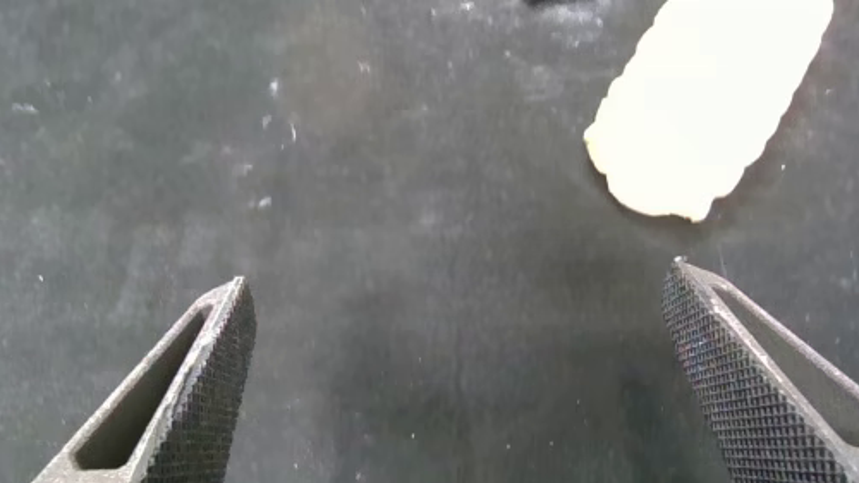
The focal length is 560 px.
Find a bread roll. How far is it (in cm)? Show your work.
Position in the image: (706, 95)
Edges: (637, 47), (774, 131)
Apparent span = √((774 − 637)² + (131 − 47)²) = 161 px
Real span ≈ 5.9 cm
Distance from the camera = focal length × real span ÷ apparent span = 560 × 5.9 ÷ 161 = 20.5 cm
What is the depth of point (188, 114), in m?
0.23
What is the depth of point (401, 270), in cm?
20.6
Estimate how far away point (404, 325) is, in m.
0.20
